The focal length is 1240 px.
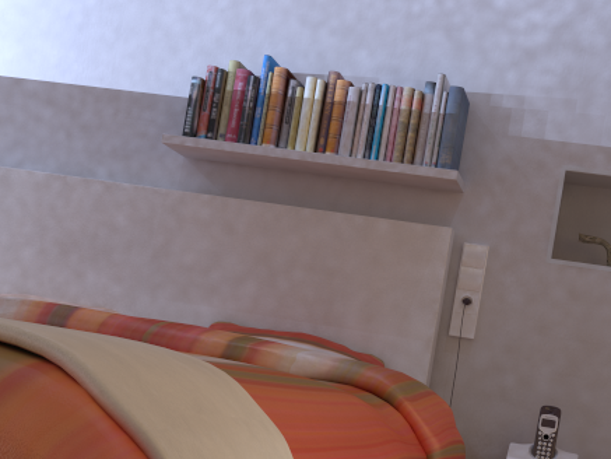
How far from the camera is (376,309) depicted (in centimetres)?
375

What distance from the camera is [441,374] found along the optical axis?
3777mm

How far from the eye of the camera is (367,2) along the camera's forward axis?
13.1 ft

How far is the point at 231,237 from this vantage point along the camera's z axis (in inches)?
153

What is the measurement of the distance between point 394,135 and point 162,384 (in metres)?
2.63

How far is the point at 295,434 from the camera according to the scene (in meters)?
1.57

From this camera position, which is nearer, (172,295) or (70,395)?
(70,395)

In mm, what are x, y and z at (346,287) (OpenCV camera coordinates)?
(123, 178, 3777)

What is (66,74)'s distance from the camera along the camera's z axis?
4.20 m

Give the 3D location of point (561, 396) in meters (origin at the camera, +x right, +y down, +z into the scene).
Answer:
(0.77, 0.50, 3.69)

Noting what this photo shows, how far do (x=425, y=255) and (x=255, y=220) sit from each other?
55 centimetres

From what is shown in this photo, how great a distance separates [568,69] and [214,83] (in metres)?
1.08

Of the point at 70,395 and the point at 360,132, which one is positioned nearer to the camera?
the point at 70,395

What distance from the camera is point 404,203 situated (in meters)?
3.88

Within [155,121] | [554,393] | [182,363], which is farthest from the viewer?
[155,121]

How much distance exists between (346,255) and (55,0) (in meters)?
1.36

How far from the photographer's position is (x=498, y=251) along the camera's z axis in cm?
379

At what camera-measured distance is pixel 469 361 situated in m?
3.76

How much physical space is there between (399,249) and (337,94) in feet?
1.64

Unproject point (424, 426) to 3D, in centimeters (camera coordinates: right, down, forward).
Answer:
(26, 43, 267)

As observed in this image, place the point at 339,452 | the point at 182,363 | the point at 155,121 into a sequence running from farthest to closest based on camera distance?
the point at 155,121 > the point at 339,452 > the point at 182,363

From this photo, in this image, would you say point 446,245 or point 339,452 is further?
point 446,245

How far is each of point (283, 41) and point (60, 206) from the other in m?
0.89
